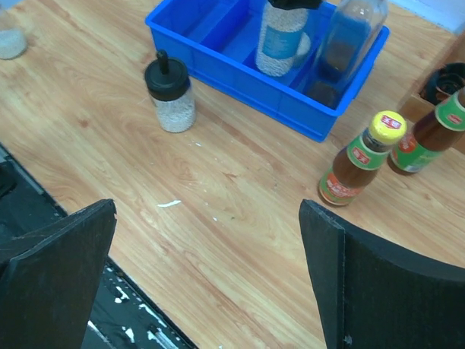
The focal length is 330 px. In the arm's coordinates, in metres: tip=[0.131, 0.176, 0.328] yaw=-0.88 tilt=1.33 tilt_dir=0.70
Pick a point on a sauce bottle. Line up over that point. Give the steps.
Sauce bottle: at (359, 160)
Spot straight below the gripper: (220, 285)
Gap right in the picture ≈ 0.156 m
Gap up in the picture ≈ 0.115 m
Picture right, in the arm's axes = (cos(yaw), sin(yaw)) = (cos(-0.88), sin(-0.88)) = (0.637, -0.771)
Picture up, in the arm's axes = (-sin(yaw), cos(yaw)) = (0.771, 0.637)
Move = gap right × picture right + gap up × picture up = 0.156 × (0.637, -0.771) + 0.115 × (0.771, 0.637) = (0.188, -0.047) m
Target = tip + move = (0.131, 0.176) + (0.188, -0.047) = (0.319, 0.129) m
Length of the move = √(0.188² + (-0.047)²) = 0.194 m
Lined up before the move (within 0.02 m)? 0.194 ≥ 0.02, so no
